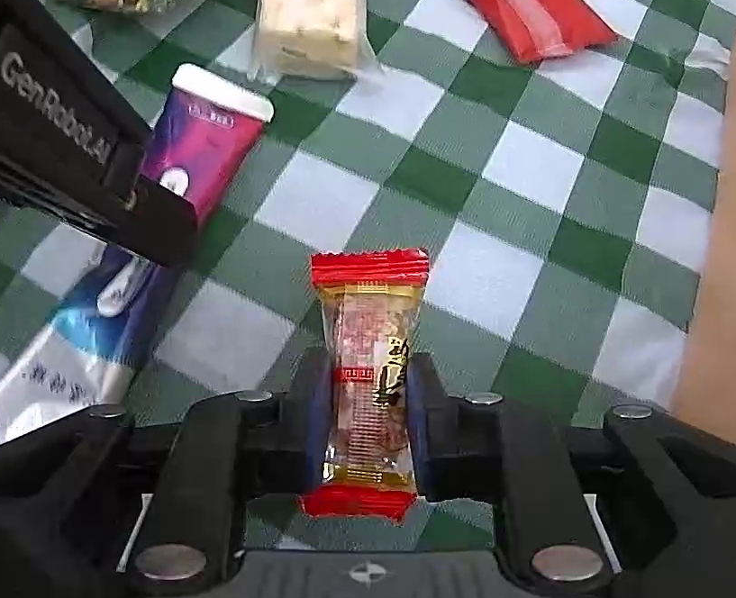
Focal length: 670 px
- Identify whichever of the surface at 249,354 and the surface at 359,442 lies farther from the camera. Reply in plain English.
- The surface at 249,354 is deeper.
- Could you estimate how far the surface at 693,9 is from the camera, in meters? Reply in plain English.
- Roughly 0.293 metres.
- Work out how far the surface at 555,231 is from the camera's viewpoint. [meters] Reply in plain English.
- Depth: 0.233 metres.
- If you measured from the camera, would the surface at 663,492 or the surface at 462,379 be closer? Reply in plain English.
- It looks like the surface at 663,492 is nearer.
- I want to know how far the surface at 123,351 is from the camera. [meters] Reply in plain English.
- Somewhere near 0.189 metres.
